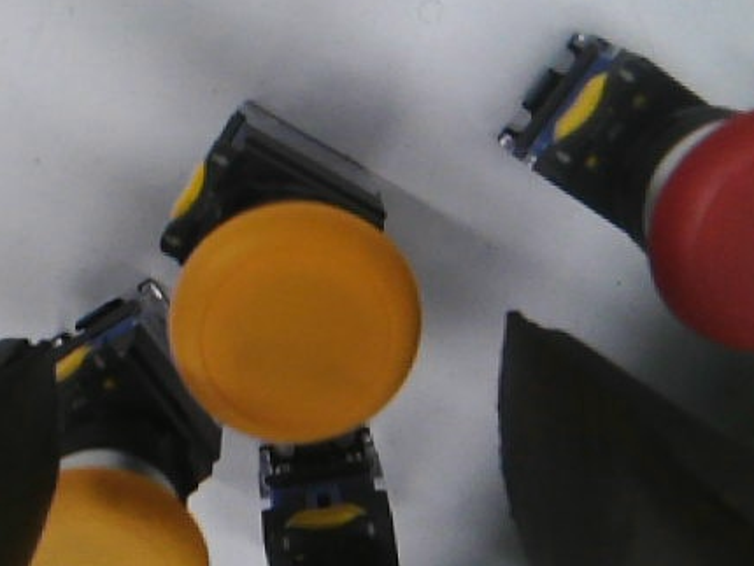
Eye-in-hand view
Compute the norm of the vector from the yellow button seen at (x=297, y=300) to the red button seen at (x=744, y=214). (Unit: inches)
Around 2.6 inches.
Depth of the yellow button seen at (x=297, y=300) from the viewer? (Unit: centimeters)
I'd estimate 12.8 centimeters.
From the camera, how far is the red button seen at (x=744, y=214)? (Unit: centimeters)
The red button seen at (x=744, y=214) sits about 12.7 centimeters away.
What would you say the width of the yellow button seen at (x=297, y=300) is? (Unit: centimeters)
I'd say 3.8 centimeters.
